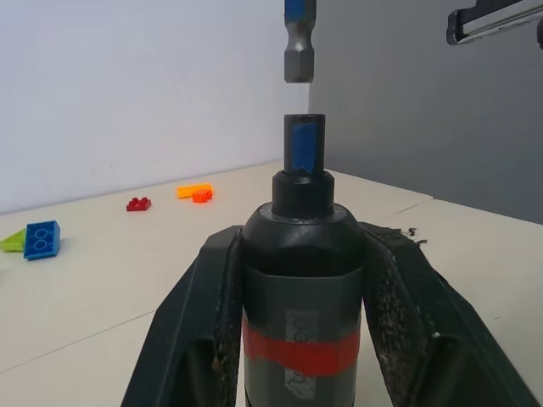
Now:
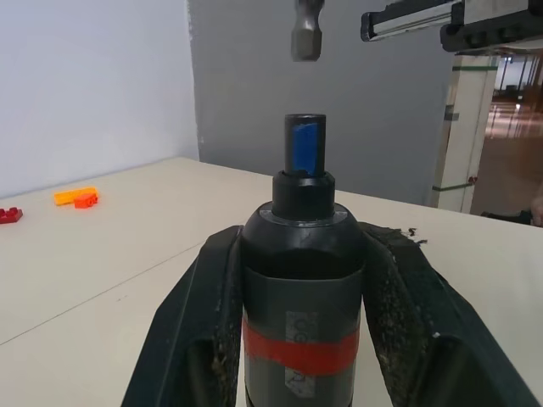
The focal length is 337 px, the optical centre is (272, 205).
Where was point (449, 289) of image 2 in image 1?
on the gripper
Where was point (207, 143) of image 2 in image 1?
hidden
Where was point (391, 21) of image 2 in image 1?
moved
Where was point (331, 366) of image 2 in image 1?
on the gripper
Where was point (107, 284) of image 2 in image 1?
hidden
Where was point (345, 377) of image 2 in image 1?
on the gripper
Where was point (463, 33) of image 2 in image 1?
moved
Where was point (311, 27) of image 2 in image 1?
moved
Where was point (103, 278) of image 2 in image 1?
hidden
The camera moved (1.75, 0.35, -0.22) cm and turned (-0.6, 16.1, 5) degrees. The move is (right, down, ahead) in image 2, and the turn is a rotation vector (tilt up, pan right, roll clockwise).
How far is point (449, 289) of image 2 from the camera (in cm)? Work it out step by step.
In image 1: it moves with the camera, so can't triangulate
Depth by eye ~ 6.5 cm
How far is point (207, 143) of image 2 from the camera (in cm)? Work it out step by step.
In image 1: hidden, so can't triangulate
Depth by eye ~ 90.3 cm
